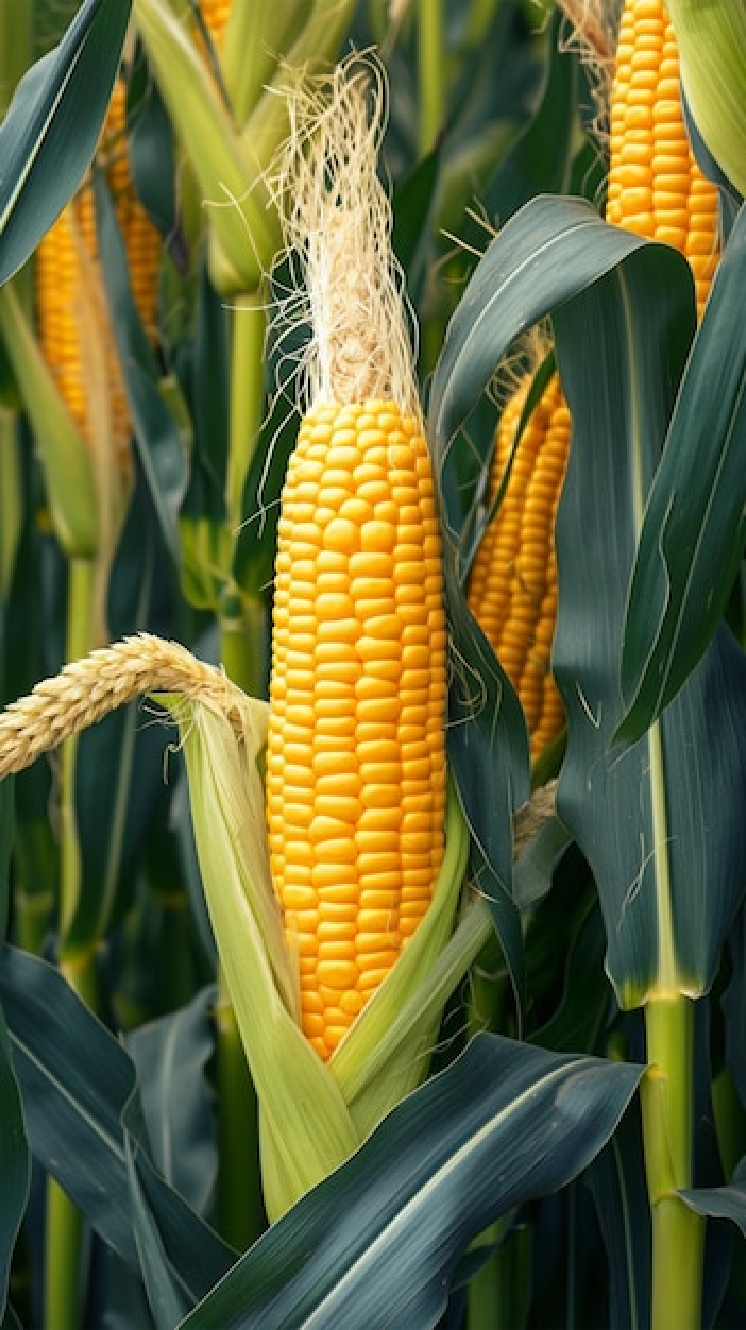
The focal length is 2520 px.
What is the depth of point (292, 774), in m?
0.738
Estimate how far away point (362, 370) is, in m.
0.749
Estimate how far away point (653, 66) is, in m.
0.767
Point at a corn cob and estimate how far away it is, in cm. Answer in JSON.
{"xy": [351, 610], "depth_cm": 72.8}
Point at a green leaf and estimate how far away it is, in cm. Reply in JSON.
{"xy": [515, 298], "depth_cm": 70.0}
